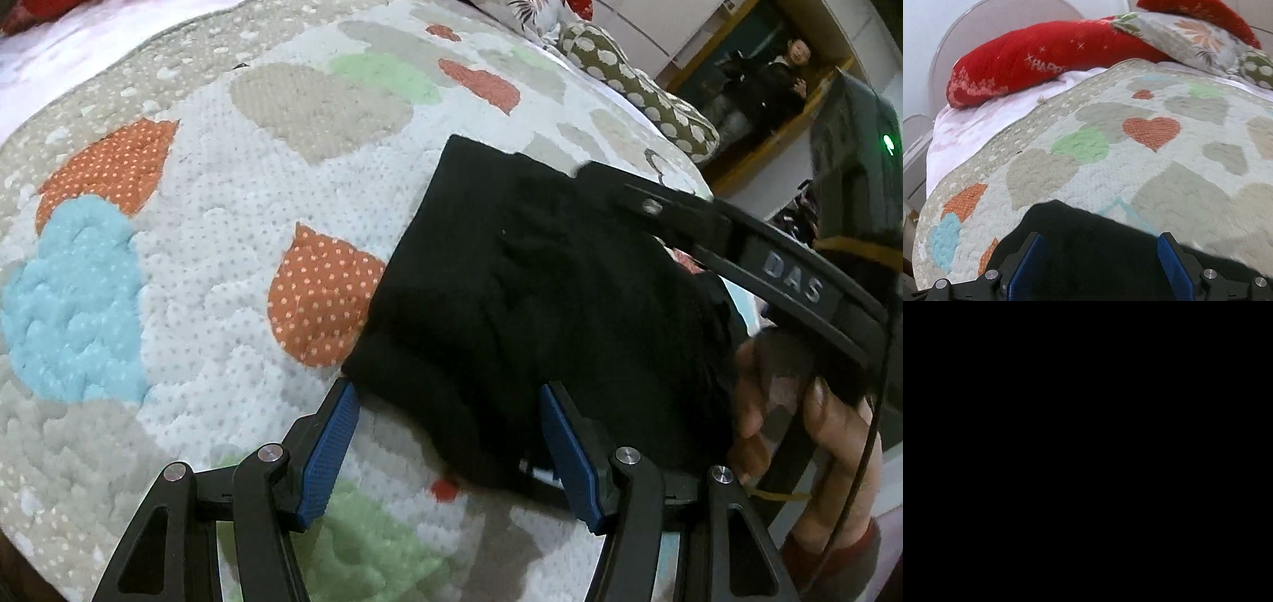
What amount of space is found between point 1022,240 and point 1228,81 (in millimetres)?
601

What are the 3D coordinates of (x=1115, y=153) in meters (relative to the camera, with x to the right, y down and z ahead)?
(0.038, 0.004, 0.264)

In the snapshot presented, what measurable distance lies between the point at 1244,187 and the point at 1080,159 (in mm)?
222

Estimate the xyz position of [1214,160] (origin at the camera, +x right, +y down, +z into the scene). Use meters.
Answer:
(0.165, 0.006, 0.210)

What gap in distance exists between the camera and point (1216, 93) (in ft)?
1.110

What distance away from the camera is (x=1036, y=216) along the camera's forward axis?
0.162 meters

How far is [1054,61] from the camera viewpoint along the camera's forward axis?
0.616 meters

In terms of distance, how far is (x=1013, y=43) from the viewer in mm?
601

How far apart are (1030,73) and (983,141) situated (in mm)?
330

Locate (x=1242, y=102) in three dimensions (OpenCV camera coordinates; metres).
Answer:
(0.321, -0.123, 0.299)

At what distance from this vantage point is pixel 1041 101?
44.5 cm

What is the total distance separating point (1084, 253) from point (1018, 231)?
0.068m

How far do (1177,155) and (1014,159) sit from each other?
0.263m

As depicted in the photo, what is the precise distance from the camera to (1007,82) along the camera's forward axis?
66.3 cm

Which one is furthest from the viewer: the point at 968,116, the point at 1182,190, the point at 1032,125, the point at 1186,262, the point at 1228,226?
the point at 968,116

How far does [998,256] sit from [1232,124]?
0.376m

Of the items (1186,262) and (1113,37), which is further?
(1113,37)

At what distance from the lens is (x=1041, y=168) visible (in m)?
0.280

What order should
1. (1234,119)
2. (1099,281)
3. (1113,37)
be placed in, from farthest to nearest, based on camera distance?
(1113,37), (1234,119), (1099,281)

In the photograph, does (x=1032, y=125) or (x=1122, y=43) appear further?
(x=1122, y=43)

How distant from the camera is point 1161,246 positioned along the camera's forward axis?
0.100 metres

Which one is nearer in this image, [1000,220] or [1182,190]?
[1182,190]

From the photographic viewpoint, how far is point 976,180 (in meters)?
0.293
